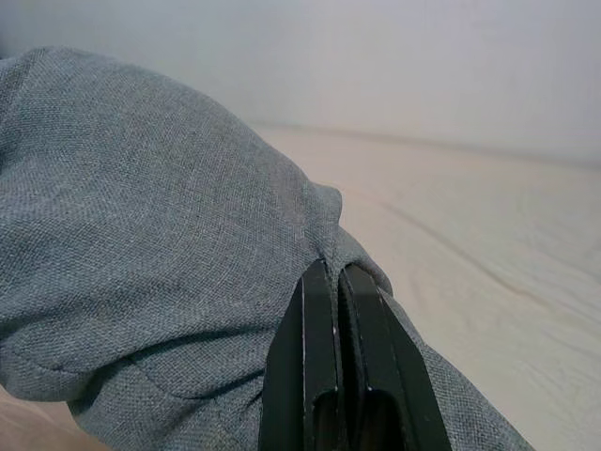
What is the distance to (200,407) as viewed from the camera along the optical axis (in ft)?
0.300

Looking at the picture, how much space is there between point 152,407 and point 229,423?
19mm

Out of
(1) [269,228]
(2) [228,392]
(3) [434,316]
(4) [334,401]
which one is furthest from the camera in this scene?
(3) [434,316]

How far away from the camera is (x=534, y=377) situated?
1.624 feet

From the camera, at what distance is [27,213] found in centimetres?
9.8

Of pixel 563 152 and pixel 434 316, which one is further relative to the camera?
pixel 563 152

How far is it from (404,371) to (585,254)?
797mm

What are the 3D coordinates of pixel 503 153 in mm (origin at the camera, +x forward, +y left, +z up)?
(957, -518, 173)

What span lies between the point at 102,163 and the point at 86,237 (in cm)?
2.5

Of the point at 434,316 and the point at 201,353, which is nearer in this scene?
the point at 201,353

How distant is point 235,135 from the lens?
0.452 ft

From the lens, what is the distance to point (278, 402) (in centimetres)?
6.5

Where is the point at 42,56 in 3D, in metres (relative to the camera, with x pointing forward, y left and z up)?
(0.127, 0.086, 0.055)

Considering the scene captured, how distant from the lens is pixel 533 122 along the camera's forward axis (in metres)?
0.904

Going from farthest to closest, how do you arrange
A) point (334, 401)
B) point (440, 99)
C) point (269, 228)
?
point (440, 99)
point (269, 228)
point (334, 401)

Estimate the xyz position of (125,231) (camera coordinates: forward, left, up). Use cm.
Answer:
(10.1, 4.6, -0.3)

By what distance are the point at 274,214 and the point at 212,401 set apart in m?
0.057

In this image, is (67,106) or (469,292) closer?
(67,106)

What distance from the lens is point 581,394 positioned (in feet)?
1.577

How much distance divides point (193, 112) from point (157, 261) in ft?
0.191

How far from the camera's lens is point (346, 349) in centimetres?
7.9

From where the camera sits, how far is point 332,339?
3.07 inches

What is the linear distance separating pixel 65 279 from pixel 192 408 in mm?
44
